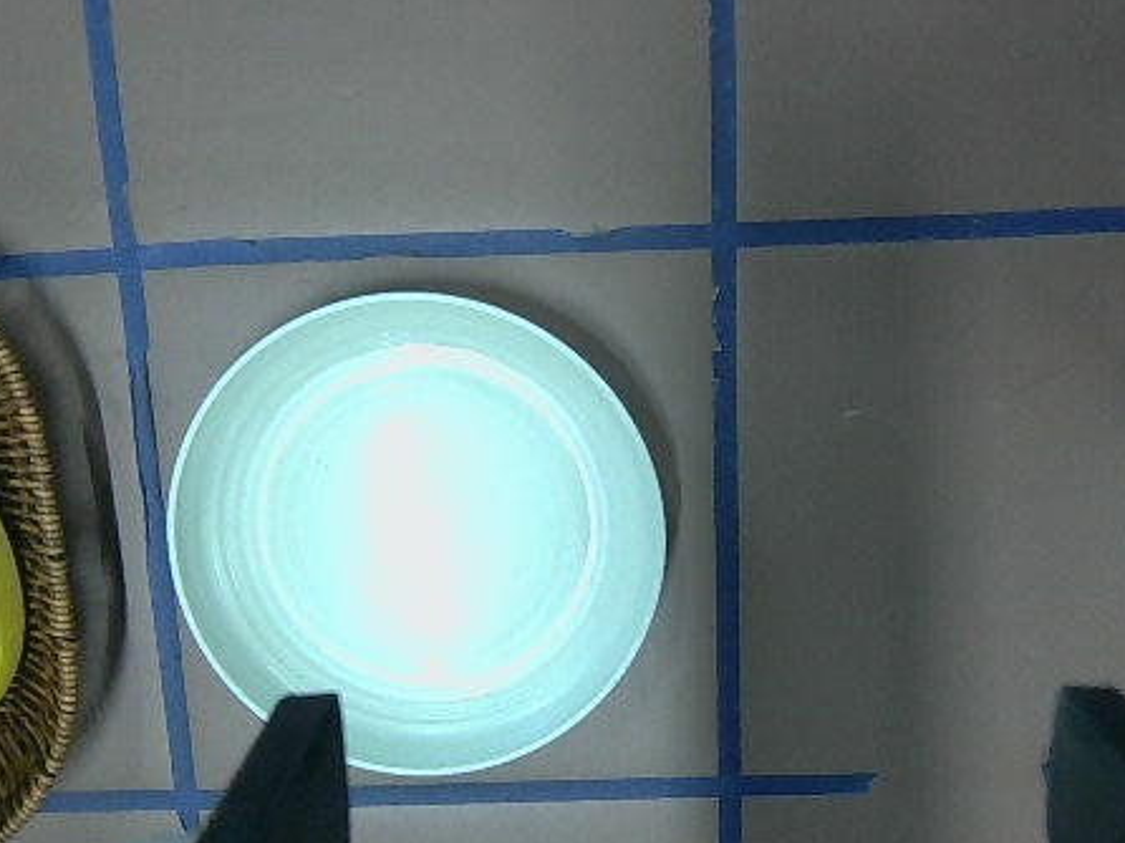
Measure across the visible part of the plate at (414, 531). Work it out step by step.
Physical size ≈ 19.9 cm
Opposite edges: (196, 409), (638, 653)
Apparent size = √((638 - 196)² + (653 - 409)²) = 505 px
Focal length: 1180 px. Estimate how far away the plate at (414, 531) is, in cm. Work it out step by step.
Depth = focal length × physical size / apparent size = 1180 × 19.9 / 505 = 46.5 cm
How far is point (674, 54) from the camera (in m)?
0.451
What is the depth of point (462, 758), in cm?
49.1
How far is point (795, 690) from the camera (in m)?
0.504
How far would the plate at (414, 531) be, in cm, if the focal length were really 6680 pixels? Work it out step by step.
Depth = focal length × physical size / apparent size = 6680 × 19.9 / 505 = 263.2 cm
